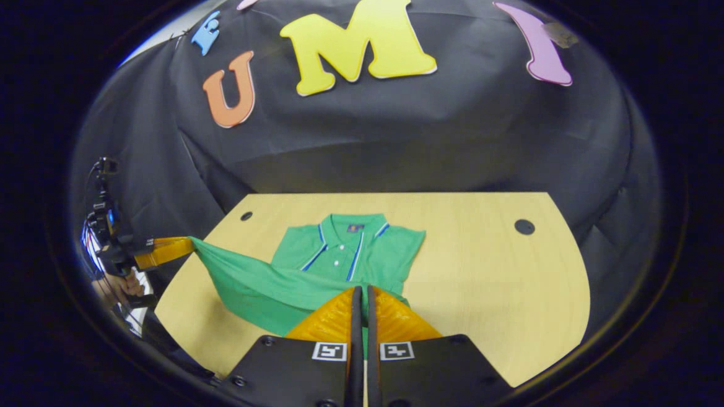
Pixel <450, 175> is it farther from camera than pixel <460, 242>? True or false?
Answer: True.
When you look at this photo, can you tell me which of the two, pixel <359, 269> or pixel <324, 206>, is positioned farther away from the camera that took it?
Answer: Farther: pixel <324, 206>
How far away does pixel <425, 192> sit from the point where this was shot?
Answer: I'd estimate 54.4 centimetres.
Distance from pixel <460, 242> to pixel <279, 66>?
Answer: Best guess: 67.9 centimetres.
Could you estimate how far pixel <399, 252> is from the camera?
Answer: Looks like 38.9 centimetres.
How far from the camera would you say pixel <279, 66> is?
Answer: It's roughly 38.1 centimetres from the lens.
